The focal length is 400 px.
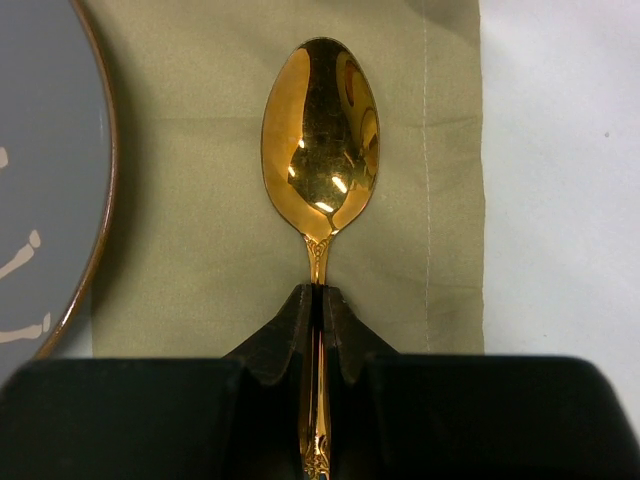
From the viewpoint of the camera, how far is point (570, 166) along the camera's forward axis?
0.16 meters

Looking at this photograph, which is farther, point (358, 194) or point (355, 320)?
point (358, 194)

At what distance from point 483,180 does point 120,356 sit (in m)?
0.15

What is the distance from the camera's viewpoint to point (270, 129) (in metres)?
0.14

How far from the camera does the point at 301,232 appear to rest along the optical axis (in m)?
0.14

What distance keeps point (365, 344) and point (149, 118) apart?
0.12 metres

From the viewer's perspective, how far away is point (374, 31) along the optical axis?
0.502 ft

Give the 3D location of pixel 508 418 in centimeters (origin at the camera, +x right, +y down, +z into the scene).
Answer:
(1.5, 1.4, 3.0)

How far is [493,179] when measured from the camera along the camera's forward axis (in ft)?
0.52

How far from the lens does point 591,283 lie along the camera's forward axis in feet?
0.53

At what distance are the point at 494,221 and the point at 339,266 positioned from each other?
0.07 m

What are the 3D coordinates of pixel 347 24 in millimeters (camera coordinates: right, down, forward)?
(12, -83, 152)

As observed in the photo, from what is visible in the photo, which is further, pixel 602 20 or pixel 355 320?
pixel 602 20

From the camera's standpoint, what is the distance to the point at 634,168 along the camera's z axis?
0.16 metres

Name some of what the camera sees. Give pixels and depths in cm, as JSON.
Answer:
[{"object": "gold spoon", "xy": [320, 135], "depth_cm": 13.2}, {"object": "tan cloth", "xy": [200, 250], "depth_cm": 14.7}]

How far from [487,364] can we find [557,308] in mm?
153

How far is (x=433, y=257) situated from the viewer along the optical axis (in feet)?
0.51

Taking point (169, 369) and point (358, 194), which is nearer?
point (169, 369)
